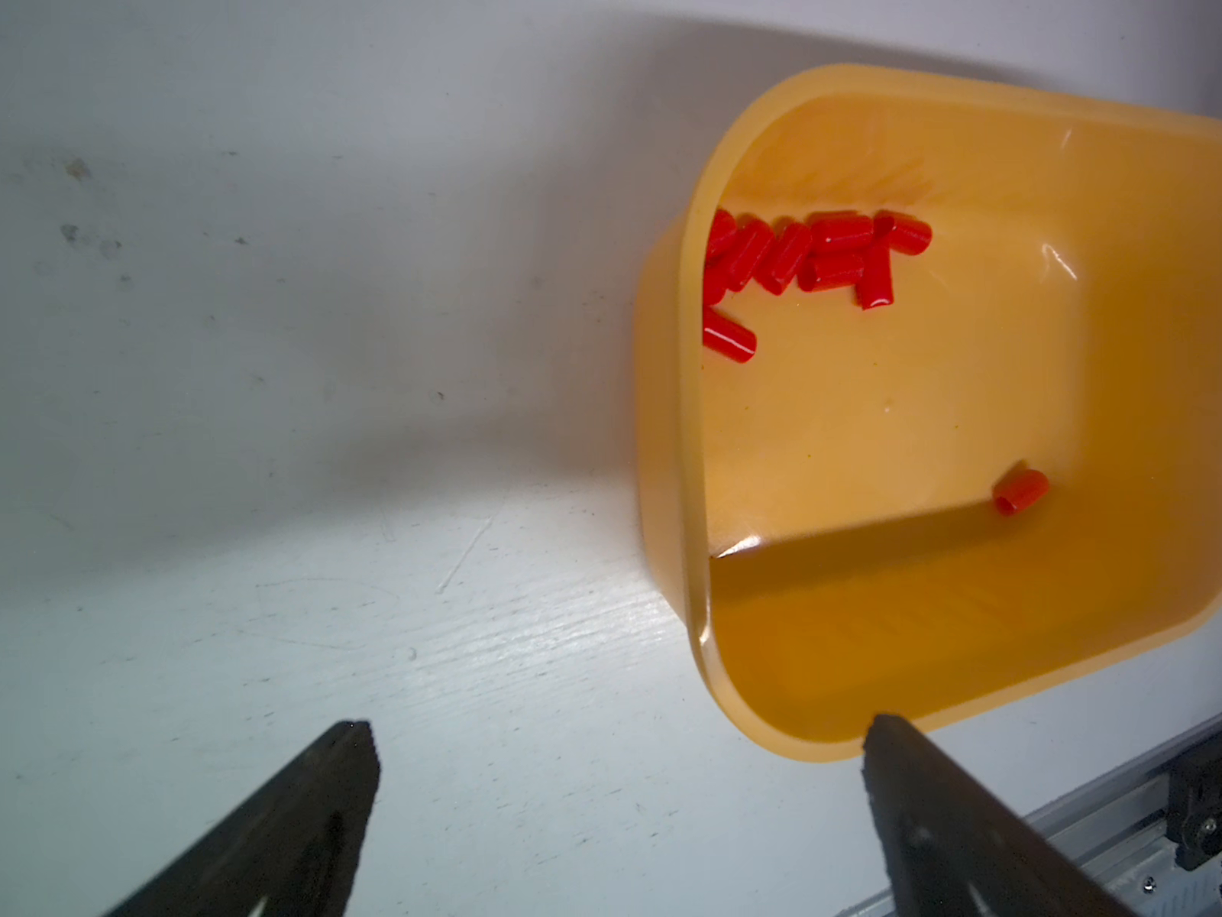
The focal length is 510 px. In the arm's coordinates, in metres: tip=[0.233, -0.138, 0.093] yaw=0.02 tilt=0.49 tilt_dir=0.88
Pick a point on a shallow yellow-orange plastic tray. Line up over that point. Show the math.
Shallow yellow-orange plastic tray: at (1168, 398)
Going straight down, the gripper lands at: (542, 586)
Offset right in the picture ~ 0.255 m
Offset up in the picture ~ 0.057 m
Picture right, in the arm's axes = (cos(yaw), sin(yaw)) = (cos(0.02), sin(0.02)) = (1.000, 0.020)
Picture up, in the arm's axes = (-sin(yaw), cos(yaw)) = (-0.020, 1.000)
Move = offset right * picture right + offset up * picture up = 0.255 * (1.000, 0.020) + 0.057 * (-0.020, 1.000) = (0.254, 0.062) m
New position = tip + move = (0.233, -0.138) + (0.254, 0.062) = (0.487, -0.076) m
Length of the move = sqrt(0.254**2 + 0.062**2) = 0.261 m
Lined up to begin with (within 0.02 m)? 0.261 >= 0.02, so no
